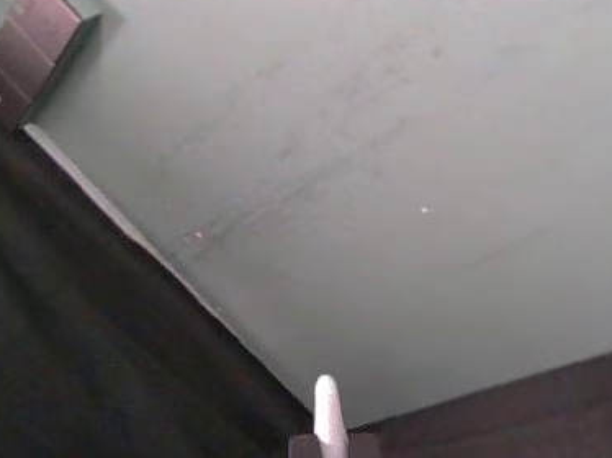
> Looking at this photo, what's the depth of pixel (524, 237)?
The depth is 28.6 in.
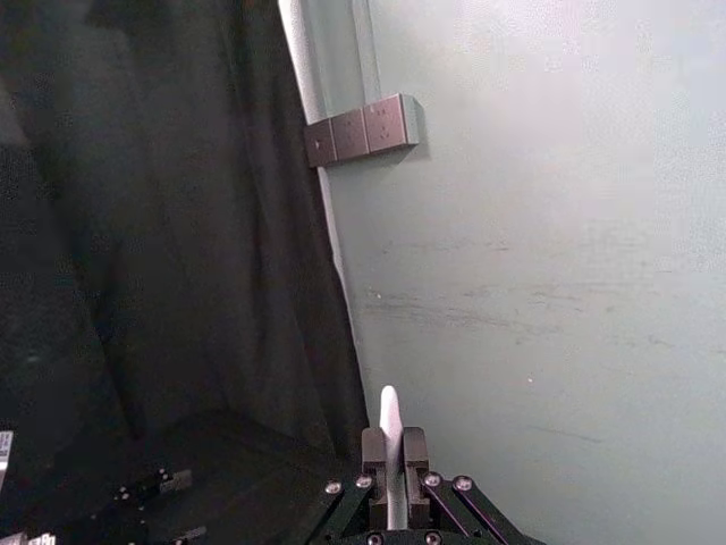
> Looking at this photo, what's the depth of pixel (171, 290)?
The depth is 34.7 in.
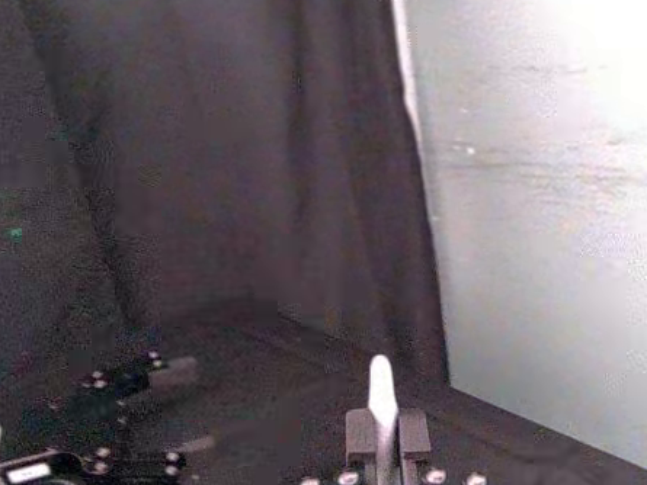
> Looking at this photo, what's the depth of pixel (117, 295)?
The depth is 33.0 in.
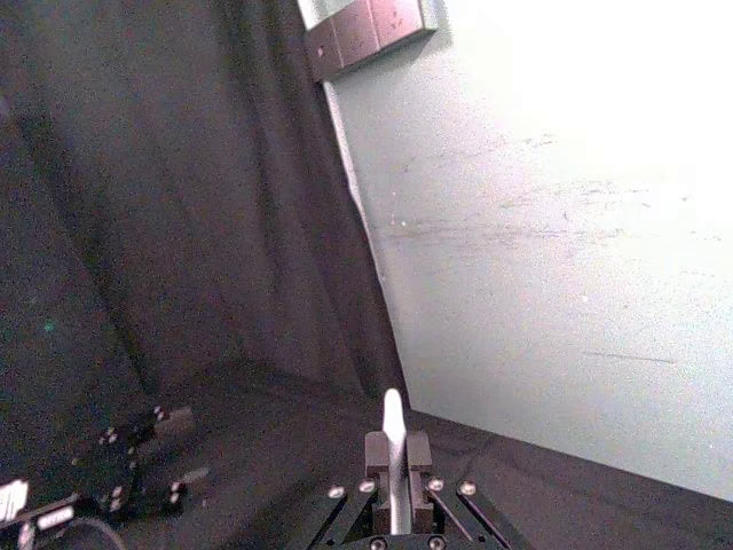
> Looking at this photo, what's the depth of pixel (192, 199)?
The depth is 31.8 in.
